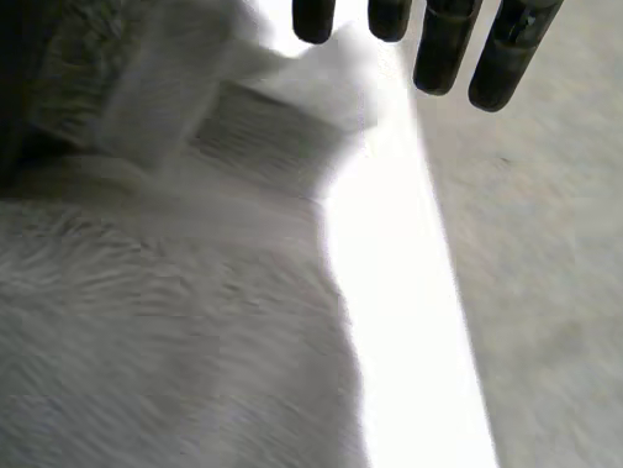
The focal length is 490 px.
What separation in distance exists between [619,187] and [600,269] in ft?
0.329

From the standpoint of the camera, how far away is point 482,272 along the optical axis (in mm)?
623

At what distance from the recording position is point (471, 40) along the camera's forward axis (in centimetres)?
71.6

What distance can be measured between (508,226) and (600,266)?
0.358 feet

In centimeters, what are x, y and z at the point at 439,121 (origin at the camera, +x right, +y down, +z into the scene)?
(18.6, -16.4, 70.8)

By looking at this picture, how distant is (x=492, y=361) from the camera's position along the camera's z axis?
0.591m

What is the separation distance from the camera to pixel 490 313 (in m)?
0.607

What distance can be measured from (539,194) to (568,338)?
17.6 centimetres

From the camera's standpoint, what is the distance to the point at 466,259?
63.7 cm

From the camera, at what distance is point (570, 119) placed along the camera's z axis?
61.6 centimetres

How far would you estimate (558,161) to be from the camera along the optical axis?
611 millimetres

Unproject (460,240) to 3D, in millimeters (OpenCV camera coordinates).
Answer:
(196, 8, 648)

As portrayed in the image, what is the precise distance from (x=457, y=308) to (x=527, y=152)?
223 millimetres

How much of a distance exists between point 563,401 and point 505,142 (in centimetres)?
32.3

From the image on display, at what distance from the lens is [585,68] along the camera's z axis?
0.623m

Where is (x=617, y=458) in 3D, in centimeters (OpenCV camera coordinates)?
(31.0, 22.7, 50.9)

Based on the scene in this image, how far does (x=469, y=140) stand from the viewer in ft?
2.222

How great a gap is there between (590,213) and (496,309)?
157 millimetres
